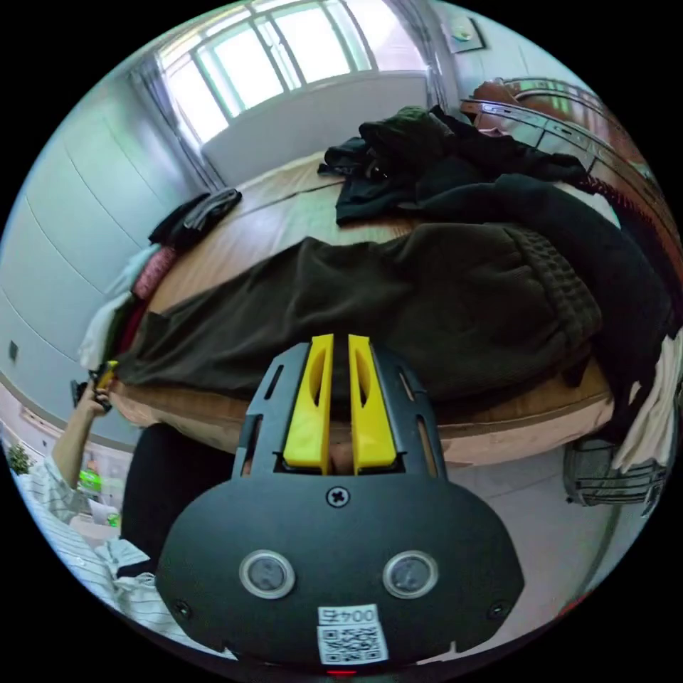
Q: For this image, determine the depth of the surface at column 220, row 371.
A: Close to 282 millimetres.
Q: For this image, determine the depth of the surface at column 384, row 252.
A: Close to 270 millimetres.
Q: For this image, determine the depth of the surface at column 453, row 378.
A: Close to 171 millimetres.
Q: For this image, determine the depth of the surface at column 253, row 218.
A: Close to 592 millimetres.
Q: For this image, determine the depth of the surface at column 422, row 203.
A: Close to 288 millimetres.
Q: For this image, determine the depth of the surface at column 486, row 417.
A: Close to 160 millimetres.
